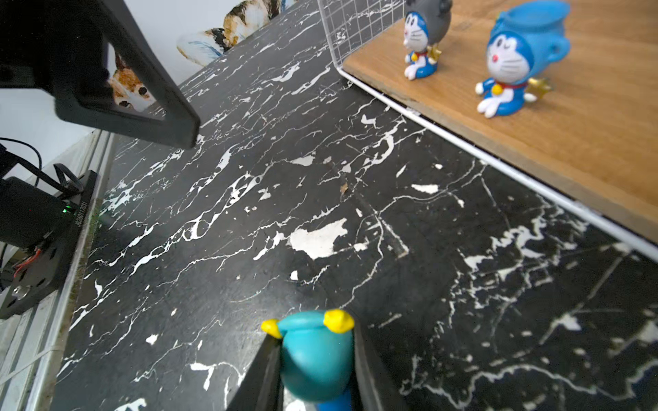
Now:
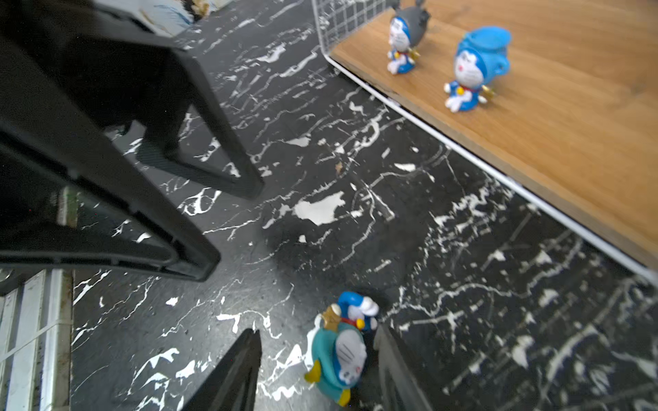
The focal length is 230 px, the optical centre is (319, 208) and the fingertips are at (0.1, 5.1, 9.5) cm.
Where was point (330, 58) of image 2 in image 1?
[343, 71]
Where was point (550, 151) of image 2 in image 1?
[648, 163]
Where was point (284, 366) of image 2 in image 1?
out of view
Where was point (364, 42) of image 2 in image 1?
[379, 50]
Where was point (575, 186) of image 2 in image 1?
out of view
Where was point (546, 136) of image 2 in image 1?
[639, 142]
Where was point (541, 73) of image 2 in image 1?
[620, 58]
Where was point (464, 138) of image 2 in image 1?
[505, 150]
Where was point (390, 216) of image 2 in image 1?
[403, 252]
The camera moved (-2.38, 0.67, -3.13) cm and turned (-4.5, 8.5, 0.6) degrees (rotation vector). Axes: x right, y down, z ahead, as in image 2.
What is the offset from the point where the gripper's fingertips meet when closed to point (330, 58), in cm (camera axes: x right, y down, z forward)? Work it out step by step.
Same point in image 1: (343, 71)
Lens distortion: small
Corrected for the turn = (343, 71) rotated by (4.5, -8.5, -0.6) degrees = (308, 46)
Disparity in x = 308 - 330 = -22 px
Pixels from centre = 308 - 319 = -11 px
Depth = (focal length * move right - pixels from centre * move ahead) / disparity = (230 * (-2.38) - (-11) * (-3.13)) / (-22) = (-547.4 - 34.43) / (-22) = -581.83 / (-22) = 26.4 cm
Right of the camera: about 1.3 cm
Down from the camera: about -16.0 cm
Offset = (right, down, depth) - fingertips = (1.3, -16.0, 26.4) - (0.1, 5.1, 9.5) = (1.2, -21.1, 16.9) cm
Between the fingers? no
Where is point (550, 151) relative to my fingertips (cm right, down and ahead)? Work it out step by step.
Same point in image 1: (648, 163)
Lens distortion: small
Corrected for the turn = (648, 163) rotated by (4.5, -8.5, -0.6) degrees = (565, 150)
Disparity in x = 565 - 550 = 15 px
Pixels from centre = 565 - 319 = 246 px
Depth = (focal length * move right - pixels from centre * move ahead) / disparity = (230 * (-2.38) - 246 * (-3.13)) / 15 = (-547.4 - (-769.98)) / 15 = 222.58 / 15 = 14.8 cm
Right of the camera: about 14.9 cm
Down from the camera: about -3.4 cm
Offset = (right, down, depth) - fingertips = (14.9, -3.4, 14.8) - (0.1, 5.1, 9.5) = (14.8, -8.5, 5.3) cm
Between the fingers? no
